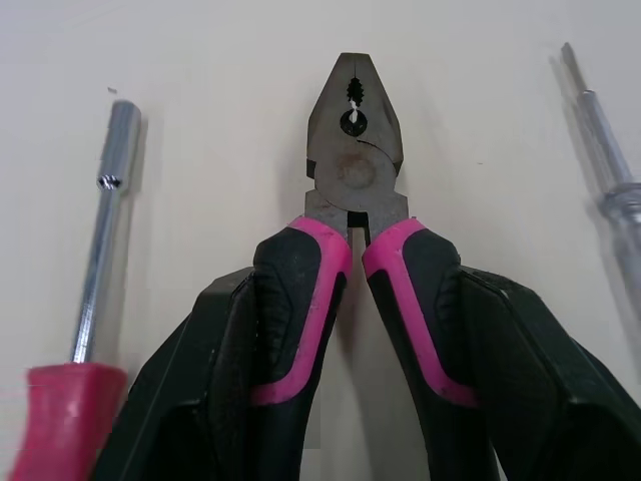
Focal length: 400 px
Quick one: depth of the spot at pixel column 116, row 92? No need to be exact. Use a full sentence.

In this image, the depth of the spot at pixel column 116, row 92 is roughly 6 inches.

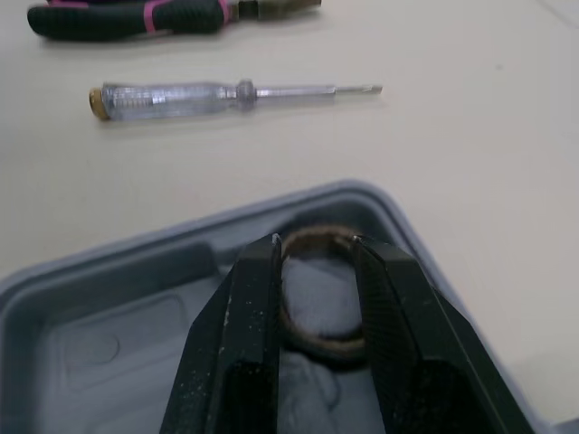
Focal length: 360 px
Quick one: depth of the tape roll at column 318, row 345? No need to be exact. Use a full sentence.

In this image, the depth of the tape roll at column 318, row 345 is roughly 4 inches.

